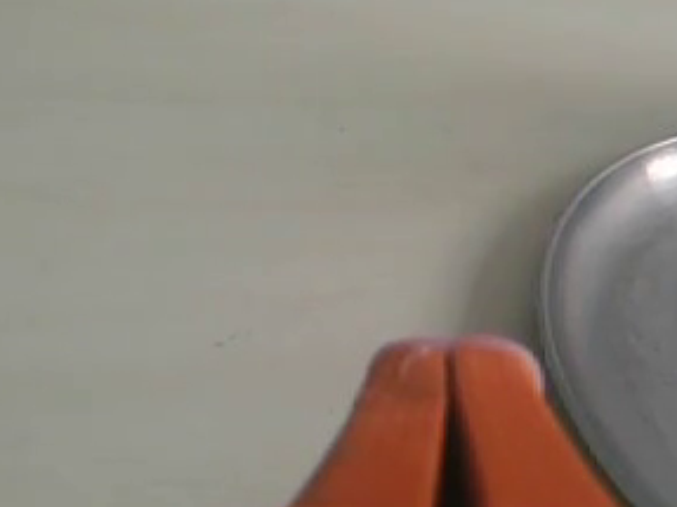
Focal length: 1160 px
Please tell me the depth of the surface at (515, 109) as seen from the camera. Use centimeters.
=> Roughly 49.9 centimetres from the viewpoint.
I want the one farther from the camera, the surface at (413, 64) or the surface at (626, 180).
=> The surface at (413, 64) is deeper.
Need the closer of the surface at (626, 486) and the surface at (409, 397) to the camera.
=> I'd say the surface at (409, 397).
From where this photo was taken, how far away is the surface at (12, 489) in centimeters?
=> It's about 33.8 centimetres away.
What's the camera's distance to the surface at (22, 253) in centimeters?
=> That's 41.3 centimetres.
